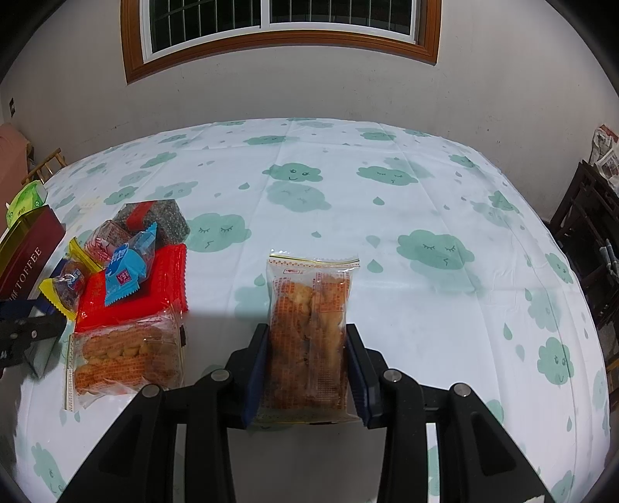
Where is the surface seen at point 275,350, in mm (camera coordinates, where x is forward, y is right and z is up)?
(103, -14, -38)

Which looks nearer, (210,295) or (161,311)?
(161,311)

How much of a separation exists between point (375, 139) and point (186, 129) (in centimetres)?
40.0

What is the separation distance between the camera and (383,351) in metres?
0.12

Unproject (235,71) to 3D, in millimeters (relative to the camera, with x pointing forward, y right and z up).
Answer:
(765, -313, 889)

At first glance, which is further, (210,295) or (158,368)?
(210,295)

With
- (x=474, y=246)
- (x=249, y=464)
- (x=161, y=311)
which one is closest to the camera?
(x=249, y=464)

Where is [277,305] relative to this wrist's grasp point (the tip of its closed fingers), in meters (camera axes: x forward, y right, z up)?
(-0.011, -0.015, 0.018)

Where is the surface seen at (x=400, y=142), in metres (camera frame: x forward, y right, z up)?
(0.336, 0.160, 0.209)

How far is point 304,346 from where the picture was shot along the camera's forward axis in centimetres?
10.4

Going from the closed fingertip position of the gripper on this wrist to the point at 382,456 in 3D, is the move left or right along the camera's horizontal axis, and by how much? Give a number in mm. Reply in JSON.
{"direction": "right", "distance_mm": 37}

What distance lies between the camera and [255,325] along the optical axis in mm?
133

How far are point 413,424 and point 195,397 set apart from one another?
0.07m

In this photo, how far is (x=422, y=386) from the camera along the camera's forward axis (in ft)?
0.23

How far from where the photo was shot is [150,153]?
1.093 ft

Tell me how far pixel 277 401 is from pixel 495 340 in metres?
0.15

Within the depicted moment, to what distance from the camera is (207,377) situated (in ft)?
0.23

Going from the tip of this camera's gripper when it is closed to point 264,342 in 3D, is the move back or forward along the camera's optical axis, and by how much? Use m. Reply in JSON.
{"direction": "back", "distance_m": 0.030}

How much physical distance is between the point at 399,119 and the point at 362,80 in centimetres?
25.7

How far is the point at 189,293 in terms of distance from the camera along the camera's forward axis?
0.15m

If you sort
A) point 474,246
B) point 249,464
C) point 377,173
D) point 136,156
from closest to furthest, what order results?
point 249,464 → point 474,246 → point 377,173 → point 136,156

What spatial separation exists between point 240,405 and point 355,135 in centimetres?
39.6

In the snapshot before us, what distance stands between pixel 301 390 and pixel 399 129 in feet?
1.58

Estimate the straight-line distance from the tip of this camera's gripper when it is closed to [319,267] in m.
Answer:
0.04

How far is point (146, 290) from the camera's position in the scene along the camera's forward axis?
0.425ft

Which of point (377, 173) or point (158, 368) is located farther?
point (377, 173)

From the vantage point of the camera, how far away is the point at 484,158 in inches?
14.04
